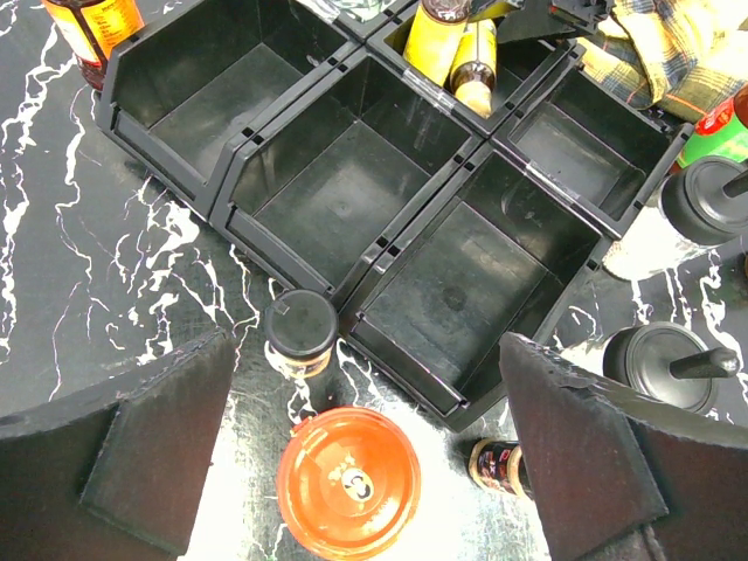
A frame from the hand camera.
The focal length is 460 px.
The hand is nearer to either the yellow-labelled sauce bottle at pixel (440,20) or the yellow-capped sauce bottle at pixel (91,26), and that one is the yellow-labelled sauce bottle.
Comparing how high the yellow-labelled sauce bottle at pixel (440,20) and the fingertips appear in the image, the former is higher.
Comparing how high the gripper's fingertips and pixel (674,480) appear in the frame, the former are higher.
